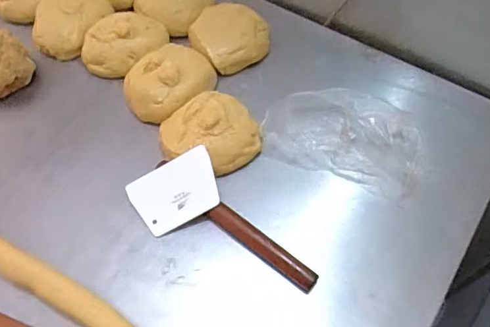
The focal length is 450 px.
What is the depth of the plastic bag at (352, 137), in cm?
69.0
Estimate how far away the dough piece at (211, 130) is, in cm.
69.7
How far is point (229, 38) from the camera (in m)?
0.788
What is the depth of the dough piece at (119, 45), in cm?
80.3
